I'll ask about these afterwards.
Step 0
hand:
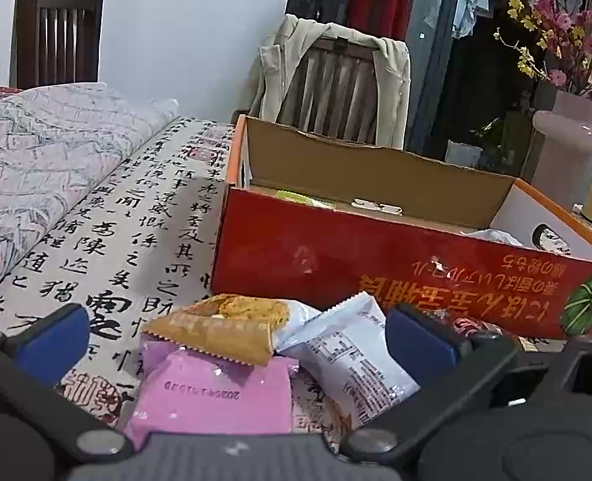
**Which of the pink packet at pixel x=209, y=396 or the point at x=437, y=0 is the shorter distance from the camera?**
the pink packet at pixel x=209, y=396

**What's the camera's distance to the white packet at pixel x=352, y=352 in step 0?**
approx. 21.6 cm

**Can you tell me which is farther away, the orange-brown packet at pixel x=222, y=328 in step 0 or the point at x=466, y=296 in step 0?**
the point at x=466, y=296 in step 0

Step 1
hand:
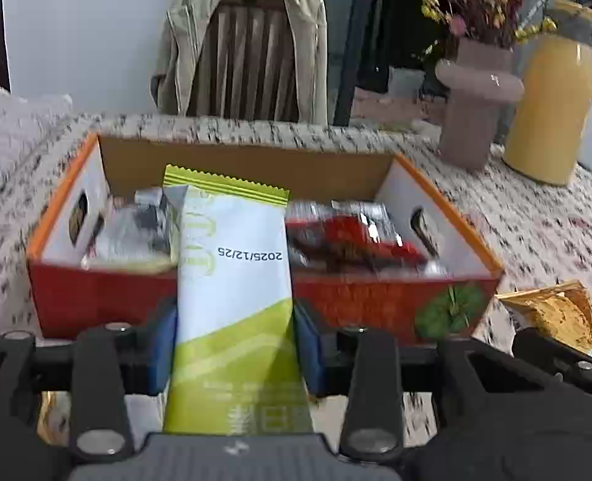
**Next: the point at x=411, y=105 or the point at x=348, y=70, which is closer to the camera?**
the point at x=348, y=70

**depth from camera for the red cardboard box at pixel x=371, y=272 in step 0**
approx. 27.6 cm

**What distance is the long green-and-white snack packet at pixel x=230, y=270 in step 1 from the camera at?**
approx. 15.4 cm

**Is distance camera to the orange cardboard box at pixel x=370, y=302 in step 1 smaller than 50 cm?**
yes

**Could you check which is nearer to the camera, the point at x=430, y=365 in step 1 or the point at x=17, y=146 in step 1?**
the point at x=430, y=365 in step 1

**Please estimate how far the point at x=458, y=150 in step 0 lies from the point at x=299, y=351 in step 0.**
approx. 385.1 cm

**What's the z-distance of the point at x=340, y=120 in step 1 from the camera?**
approx. 227.1 cm

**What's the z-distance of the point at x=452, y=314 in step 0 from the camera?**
approx. 29.6 cm

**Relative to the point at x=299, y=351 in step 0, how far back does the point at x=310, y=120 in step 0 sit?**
approx. 124.3 cm

